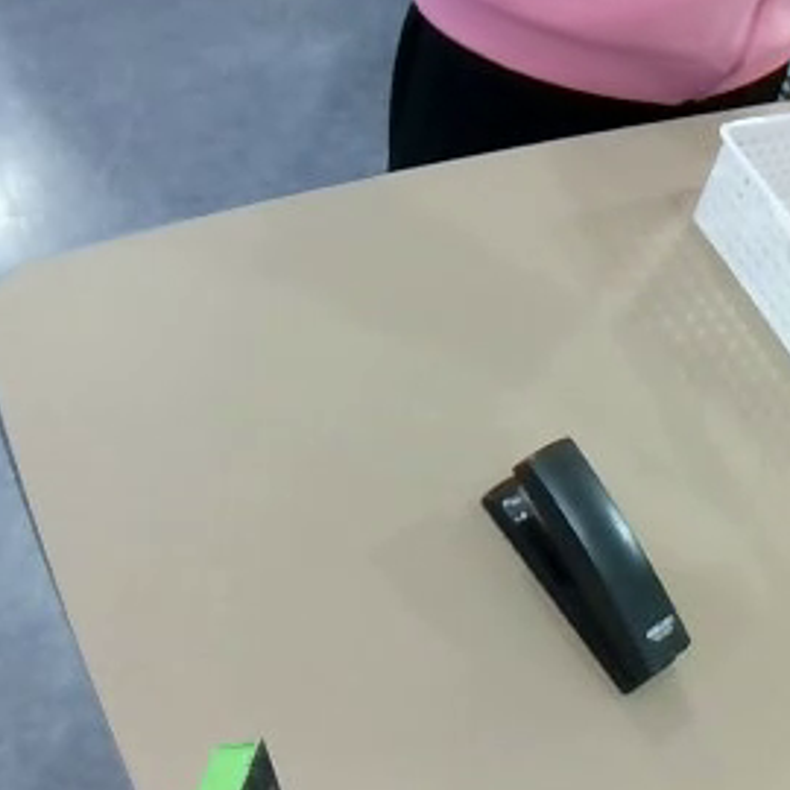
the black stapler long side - 4.4 inches
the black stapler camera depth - 18.5 inches
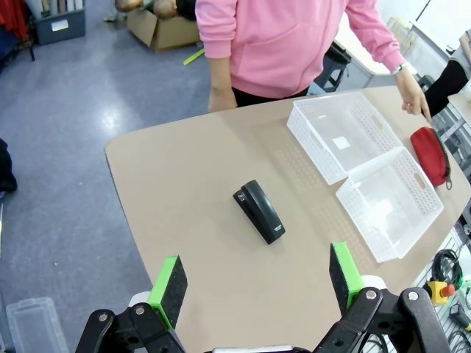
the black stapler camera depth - 18.5 inches
